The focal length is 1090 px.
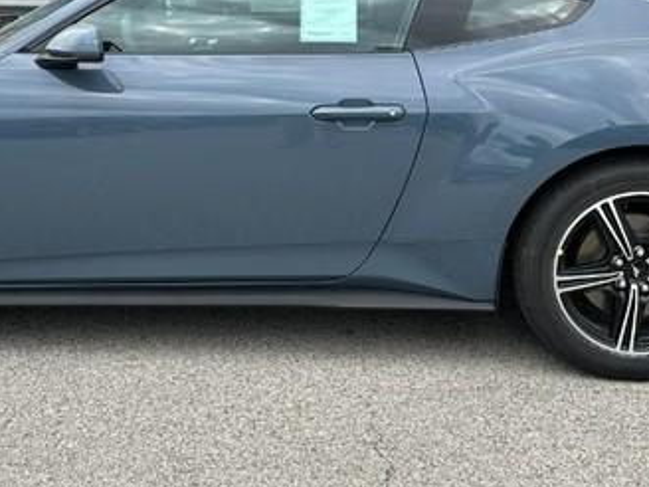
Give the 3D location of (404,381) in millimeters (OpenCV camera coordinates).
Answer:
(258, 441, 3665)

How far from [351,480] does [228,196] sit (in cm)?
98

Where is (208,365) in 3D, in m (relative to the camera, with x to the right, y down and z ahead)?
(-0.39, 0.40, 3.73)

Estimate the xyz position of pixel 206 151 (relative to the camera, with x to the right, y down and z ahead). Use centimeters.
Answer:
(-38, -30, 345)

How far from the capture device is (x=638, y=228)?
11.8 feet

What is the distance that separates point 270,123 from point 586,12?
114cm

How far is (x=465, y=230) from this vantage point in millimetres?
3548

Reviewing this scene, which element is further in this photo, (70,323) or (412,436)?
(70,323)

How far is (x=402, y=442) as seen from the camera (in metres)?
3.26

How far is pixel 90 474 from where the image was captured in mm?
3009

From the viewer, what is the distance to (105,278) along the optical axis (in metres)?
3.58

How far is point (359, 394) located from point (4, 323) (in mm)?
1390

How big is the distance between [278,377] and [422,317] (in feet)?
2.64

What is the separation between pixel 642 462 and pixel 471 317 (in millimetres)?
1165

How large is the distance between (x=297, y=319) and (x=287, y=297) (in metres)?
0.53

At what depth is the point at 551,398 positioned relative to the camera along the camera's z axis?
3.55m

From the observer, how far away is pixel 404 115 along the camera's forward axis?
3.46m

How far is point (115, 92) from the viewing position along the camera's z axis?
11.3ft

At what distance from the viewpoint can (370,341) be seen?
3.99m
